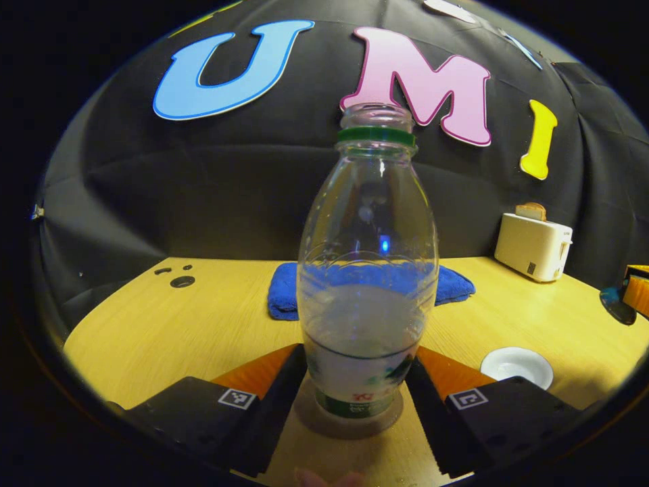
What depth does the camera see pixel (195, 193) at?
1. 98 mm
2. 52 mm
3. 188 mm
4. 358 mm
4. 358 mm

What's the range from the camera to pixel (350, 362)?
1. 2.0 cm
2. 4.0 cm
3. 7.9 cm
3. 7.9 cm

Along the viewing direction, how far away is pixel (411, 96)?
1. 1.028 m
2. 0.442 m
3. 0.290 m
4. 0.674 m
3. 0.290 m

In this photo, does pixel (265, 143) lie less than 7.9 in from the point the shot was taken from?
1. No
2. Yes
1. No

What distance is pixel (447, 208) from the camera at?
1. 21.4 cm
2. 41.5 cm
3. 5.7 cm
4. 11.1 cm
2. 41.5 cm

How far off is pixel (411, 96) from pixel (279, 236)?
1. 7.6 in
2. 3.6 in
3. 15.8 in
3. 15.8 in

